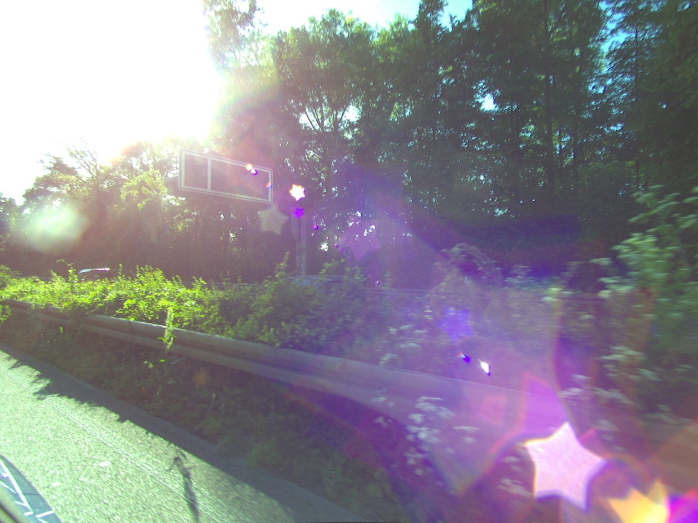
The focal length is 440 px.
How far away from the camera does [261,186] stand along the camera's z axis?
80.3 ft

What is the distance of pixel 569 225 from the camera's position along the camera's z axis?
17422 mm

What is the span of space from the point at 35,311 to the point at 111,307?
10.7 ft

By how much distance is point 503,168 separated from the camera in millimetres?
22737

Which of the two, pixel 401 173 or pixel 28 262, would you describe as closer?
pixel 401 173

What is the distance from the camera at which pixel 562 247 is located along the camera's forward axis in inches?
674

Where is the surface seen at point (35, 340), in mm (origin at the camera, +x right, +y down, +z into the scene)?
(-6254, 1532, 8771)

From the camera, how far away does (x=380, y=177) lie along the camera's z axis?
78.1 feet

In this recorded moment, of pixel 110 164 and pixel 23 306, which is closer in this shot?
pixel 23 306

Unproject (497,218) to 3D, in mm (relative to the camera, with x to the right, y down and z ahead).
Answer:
(6920, -1947, 20158)

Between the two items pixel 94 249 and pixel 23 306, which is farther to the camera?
pixel 94 249

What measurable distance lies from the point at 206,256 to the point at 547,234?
27.8 m

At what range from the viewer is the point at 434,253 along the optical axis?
70.6 ft

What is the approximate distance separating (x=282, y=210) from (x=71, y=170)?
4884cm

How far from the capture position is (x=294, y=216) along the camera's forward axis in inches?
1109

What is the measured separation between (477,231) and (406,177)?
4.23m

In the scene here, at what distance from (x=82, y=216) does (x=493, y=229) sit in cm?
5984

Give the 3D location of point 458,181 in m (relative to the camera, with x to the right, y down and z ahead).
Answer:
(6.52, -4.60, 25.65)

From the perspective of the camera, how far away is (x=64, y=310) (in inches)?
282

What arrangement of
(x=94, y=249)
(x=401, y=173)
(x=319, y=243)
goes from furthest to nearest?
1. (x=94, y=249)
2. (x=319, y=243)
3. (x=401, y=173)

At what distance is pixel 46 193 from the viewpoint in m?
64.4

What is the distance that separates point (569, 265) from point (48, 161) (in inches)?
2553

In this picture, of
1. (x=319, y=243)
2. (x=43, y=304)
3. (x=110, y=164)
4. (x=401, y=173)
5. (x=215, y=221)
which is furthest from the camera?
(x=110, y=164)
